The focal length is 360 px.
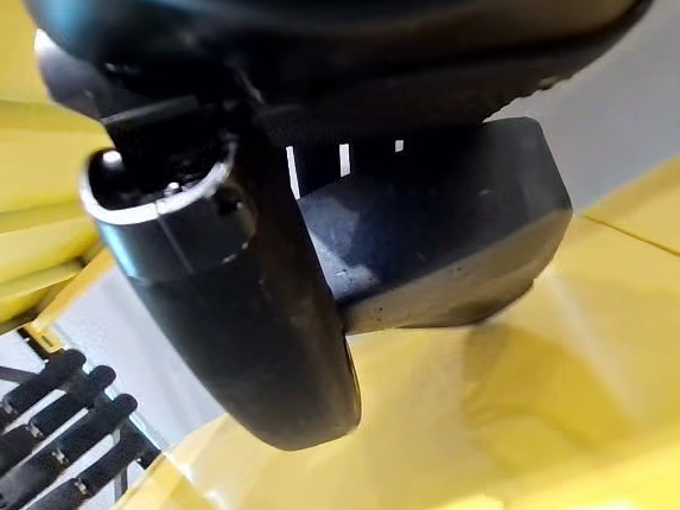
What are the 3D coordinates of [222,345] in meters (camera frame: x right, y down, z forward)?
(-0.022, 0.017, 0.067)

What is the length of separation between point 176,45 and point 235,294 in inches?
1.44

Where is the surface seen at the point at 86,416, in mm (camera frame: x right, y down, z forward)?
(-161, 103, 221)

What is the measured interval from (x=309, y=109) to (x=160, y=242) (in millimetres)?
31

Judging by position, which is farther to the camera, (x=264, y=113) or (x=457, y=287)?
(x=457, y=287)

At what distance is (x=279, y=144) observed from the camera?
0.065 meters

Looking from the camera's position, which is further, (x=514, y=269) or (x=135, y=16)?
(x=514, y=269)

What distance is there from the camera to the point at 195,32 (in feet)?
0.152

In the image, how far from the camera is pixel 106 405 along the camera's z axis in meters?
0.233

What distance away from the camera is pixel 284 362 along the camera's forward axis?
73 mm

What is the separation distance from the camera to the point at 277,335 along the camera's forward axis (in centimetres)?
6.9

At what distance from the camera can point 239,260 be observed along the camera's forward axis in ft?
0.191

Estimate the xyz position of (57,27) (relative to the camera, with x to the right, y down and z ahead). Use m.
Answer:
(-0.036, -0.029, 0.046)

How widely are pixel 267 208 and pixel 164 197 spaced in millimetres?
16

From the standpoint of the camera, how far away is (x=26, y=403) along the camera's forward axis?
211 mm

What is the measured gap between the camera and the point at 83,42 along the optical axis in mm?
47

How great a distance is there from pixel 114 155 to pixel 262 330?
3.8cm

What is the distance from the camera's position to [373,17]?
0.046 meters

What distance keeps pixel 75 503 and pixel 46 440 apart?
4.1cm

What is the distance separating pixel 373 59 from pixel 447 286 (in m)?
0.056

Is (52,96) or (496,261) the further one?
(496,261)
